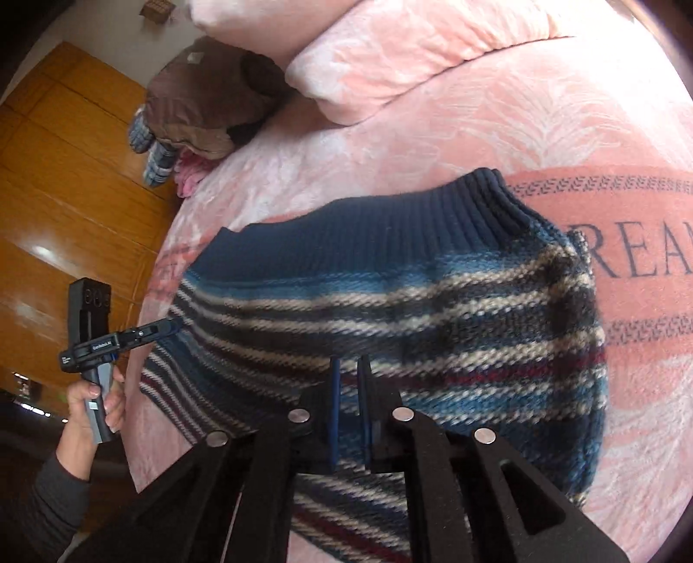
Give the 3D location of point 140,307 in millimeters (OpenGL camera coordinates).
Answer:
(-1429, -90, -1424)

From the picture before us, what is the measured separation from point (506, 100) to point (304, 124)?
0.34 m

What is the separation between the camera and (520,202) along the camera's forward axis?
0.447 ft

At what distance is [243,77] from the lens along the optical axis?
17.16 inches

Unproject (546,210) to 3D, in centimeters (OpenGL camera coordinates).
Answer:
(14.2, 6.0, -14.1)

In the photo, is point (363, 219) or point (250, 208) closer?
point (363, 219)

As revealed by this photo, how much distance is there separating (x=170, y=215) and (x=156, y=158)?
3.917ft

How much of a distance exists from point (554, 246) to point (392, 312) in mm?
103

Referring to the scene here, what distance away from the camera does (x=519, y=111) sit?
0.17 meters

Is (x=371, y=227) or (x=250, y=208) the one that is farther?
(x=250, y=208)

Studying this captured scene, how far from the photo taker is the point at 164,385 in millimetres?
298

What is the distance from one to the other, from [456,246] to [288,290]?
134 millimetres

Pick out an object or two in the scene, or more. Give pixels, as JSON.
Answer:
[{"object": "navy ribbed band", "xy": [390, 312]}]

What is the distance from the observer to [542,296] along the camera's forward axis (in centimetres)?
10.7

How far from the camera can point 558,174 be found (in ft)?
0.46

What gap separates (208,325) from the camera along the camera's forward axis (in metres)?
0.27

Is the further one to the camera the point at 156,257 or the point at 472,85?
the point at 156,257

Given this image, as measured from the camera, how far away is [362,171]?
267 millimetres
